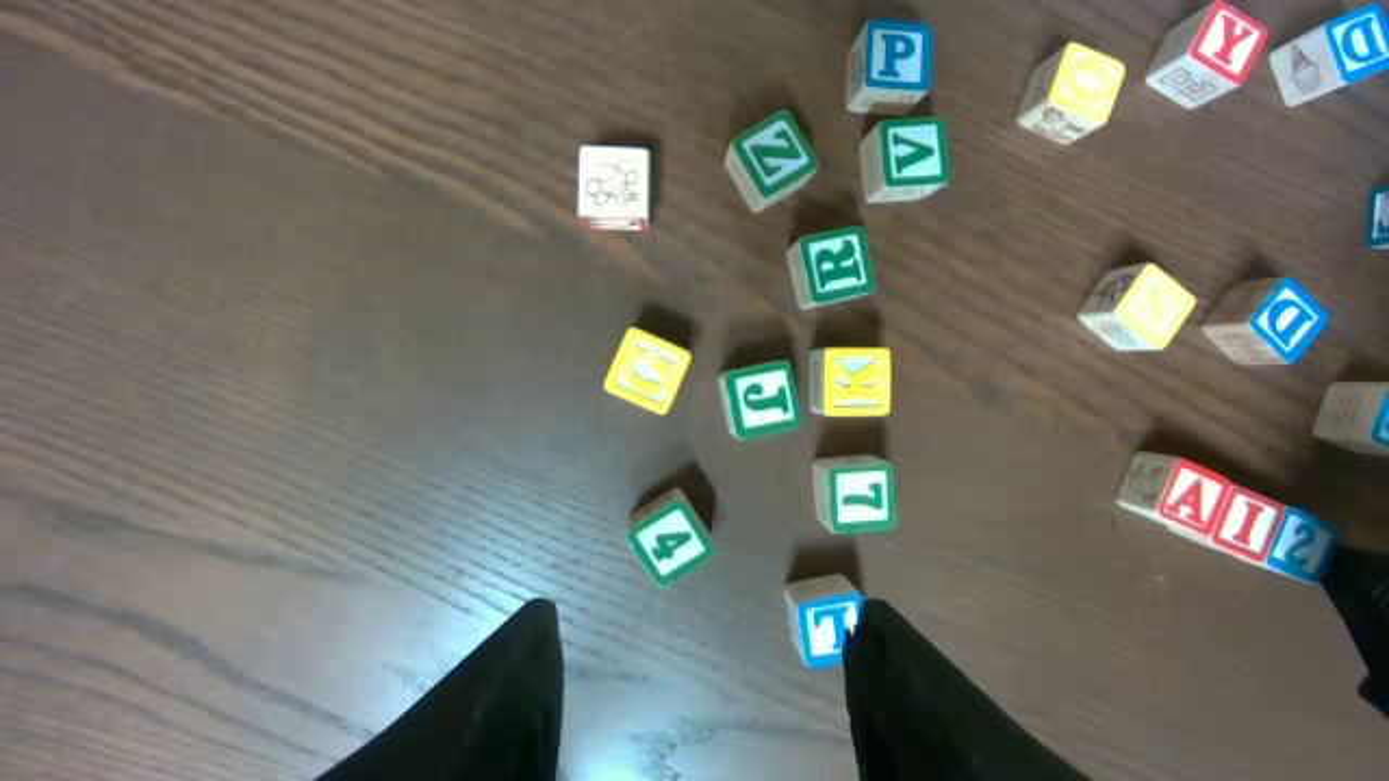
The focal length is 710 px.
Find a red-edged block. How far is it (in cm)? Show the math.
Position in the image: (1251, 517)
Endpoints: (1236, 555), (1260, 496)
Span in the image = sqrt((1260 - 1236)^2 + (555 - 496)^2) = 64 px
True span ≈ 2.9 cm
Distance = focal length * true span / span in the image = 710 * 2.9 / 64 = 32.2 cm
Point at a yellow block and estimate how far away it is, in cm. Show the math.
Position in the image: (643, 376)
Endpoints: (614, 357), (678, 384)
Span in the image = sqrt((678 - 614)^2 + (384 - 357)^2) = 69 px
True span ≈ 3.0 cm
Distance = focal length * true span / span in the image = 710 * 3.0 / 69 = 30.9 cm
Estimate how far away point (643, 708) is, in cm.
34.1
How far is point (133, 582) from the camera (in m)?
0.323
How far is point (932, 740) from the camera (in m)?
0.064
